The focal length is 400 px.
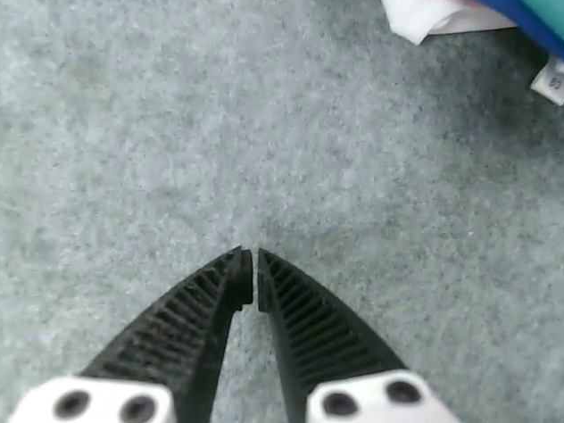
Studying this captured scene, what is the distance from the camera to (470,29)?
14.5 centimetres

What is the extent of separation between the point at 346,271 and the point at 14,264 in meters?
0.111

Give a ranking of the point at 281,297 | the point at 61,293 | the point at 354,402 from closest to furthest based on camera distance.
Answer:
the point at 354,402 → the point at 281,297 → the point at 61,293

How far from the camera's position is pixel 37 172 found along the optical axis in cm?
13.6

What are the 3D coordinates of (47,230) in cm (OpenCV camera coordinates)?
(-7.8, 0.6, 13.5)

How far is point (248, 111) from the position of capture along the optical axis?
0.465 ft

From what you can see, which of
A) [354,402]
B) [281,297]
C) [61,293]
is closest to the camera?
[354,402]

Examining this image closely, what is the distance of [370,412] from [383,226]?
7.9cm

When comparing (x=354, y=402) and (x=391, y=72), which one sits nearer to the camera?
(x=354, y=402)

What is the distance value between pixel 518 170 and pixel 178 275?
0.126m

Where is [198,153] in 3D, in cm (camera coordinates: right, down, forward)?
(-2.9, -2.0, 14.0)

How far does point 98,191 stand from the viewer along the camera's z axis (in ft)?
0.449

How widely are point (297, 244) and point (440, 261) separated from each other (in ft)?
0.166

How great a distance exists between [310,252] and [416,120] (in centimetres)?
6.1

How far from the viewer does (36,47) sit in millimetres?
139

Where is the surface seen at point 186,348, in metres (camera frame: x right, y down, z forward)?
(-0.021, 0.030, 0.089)

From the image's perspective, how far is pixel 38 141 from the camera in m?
0.137

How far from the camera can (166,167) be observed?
5.47 inches

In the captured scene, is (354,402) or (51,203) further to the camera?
(51,203)

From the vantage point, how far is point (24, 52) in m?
0.138

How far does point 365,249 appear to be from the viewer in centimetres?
14.2

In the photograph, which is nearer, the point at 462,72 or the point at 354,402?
the point at 354,402

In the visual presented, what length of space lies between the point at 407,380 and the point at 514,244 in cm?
9.1
